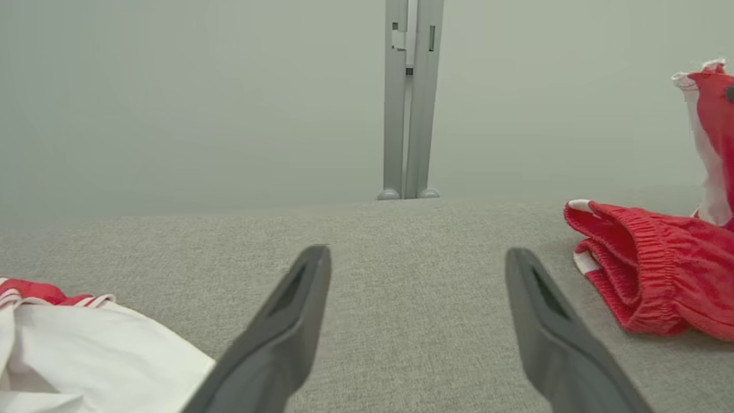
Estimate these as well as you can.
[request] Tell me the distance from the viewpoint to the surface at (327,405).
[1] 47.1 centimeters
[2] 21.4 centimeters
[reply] [2] 21.4 centimeters
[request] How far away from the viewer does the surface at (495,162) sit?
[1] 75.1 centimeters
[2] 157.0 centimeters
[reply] [1] 75.1 centimeters
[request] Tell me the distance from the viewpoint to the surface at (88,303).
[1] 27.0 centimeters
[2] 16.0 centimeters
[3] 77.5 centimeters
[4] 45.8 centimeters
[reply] [1] 27.0 centimeters
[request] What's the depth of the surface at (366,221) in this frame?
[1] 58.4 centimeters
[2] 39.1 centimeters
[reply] [2] 39.1 centimeters
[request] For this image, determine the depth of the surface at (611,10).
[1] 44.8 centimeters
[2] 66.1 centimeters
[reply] [2] 66.1 centimeters
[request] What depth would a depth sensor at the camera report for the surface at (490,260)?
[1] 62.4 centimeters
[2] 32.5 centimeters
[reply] [2] 32.5 centimeters
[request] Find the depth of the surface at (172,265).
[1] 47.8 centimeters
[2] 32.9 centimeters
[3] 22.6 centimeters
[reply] [2] 32.9 centimeters
